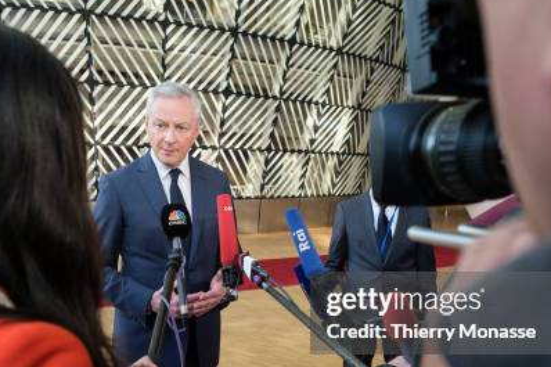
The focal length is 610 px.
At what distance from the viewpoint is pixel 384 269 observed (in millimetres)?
3487

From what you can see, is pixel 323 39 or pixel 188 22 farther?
pixel 323 39

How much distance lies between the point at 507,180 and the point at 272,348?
5588 mm

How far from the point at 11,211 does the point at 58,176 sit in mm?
99

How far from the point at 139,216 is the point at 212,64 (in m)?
13.1

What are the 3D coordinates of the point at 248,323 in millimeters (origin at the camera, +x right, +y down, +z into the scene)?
(-306, 1585, 6844)

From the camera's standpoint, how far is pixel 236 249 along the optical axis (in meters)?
2.45

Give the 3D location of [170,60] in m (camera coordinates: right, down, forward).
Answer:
(-2.54, -2.98, 14.86)

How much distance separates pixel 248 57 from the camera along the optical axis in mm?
16080

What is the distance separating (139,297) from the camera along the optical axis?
268cm

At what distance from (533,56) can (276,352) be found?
18.9 feet

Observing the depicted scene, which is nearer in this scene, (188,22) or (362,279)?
(362,279)

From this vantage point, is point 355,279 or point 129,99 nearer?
point 355,279

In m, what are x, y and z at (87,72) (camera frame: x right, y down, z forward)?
(-4.30, -2.54, 13.91)

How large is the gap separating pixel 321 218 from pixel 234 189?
135 inches

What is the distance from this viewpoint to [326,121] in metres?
18.3

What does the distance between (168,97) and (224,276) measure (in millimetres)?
1174

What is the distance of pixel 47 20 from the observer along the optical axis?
13256 mm

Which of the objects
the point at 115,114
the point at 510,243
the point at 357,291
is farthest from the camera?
the point at 115,114

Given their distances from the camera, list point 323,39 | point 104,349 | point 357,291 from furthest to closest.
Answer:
1. point 323,39
2. point 357,291
3. point 104,349

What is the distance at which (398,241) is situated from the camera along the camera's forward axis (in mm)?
3469

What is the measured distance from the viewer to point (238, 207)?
16071 millimetres

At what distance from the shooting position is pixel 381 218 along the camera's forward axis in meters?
3.59
